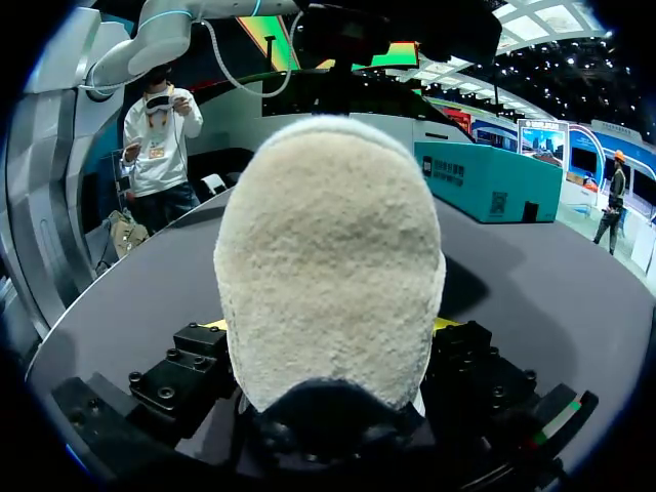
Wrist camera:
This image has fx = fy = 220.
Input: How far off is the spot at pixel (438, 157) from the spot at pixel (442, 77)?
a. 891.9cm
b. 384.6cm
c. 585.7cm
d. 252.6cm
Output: c
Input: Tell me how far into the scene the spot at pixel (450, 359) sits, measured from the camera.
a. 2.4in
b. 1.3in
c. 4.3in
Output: a
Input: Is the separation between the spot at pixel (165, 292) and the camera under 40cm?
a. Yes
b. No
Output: a
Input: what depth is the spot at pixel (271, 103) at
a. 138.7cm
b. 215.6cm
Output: b
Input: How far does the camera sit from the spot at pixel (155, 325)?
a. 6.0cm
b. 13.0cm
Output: b
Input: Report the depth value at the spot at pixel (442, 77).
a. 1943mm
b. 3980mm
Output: b
